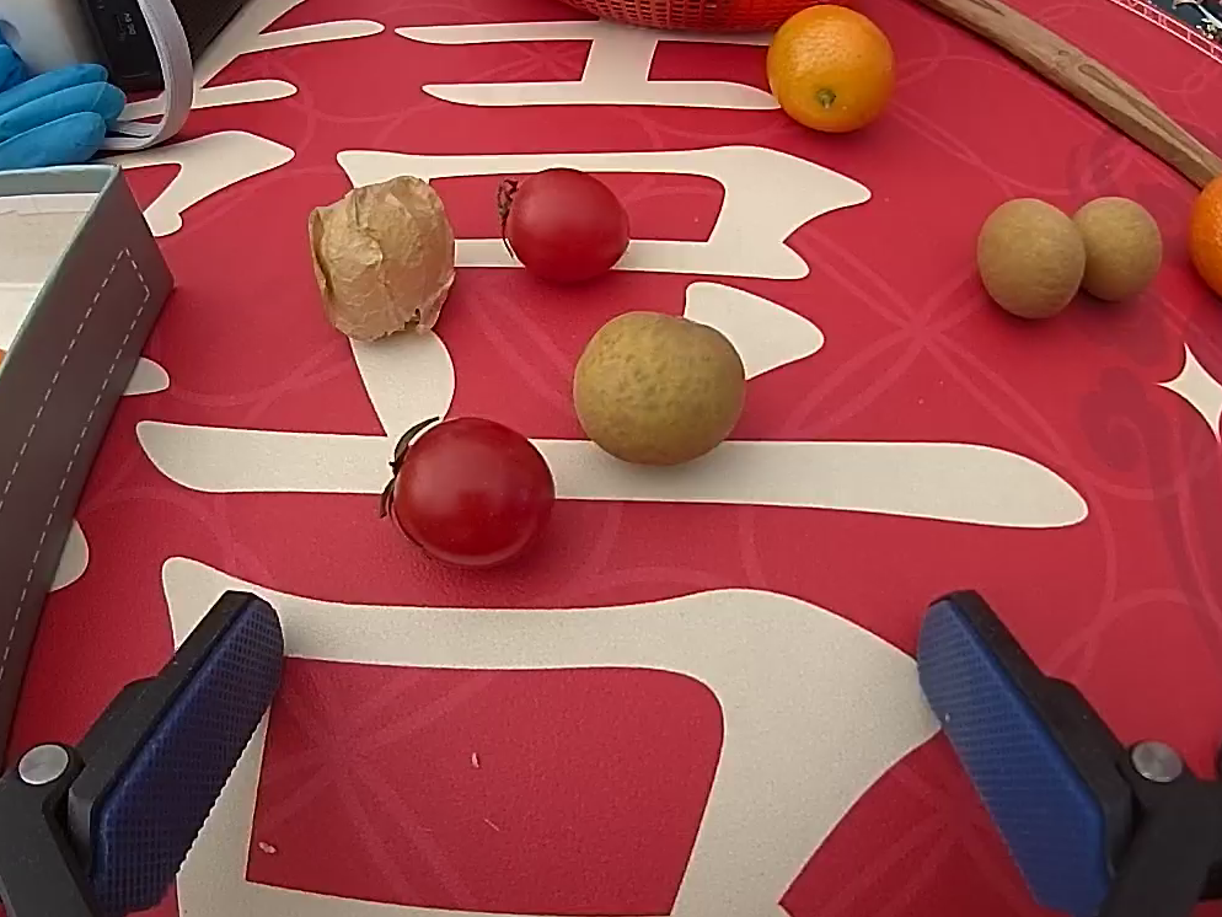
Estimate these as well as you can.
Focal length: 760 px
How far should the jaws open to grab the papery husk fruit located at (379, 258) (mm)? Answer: I'd say 27 mm.
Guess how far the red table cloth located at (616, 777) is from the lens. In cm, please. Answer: Maybe 9.9 cm.
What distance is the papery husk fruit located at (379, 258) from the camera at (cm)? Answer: About 12.8 cm.
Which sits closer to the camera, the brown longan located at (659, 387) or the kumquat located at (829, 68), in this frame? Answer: The brown longan is in front.
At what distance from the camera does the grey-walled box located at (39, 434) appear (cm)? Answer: It's about 10.8 cm away.
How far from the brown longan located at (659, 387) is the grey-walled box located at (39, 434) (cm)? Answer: Roughly 10.9 cm.
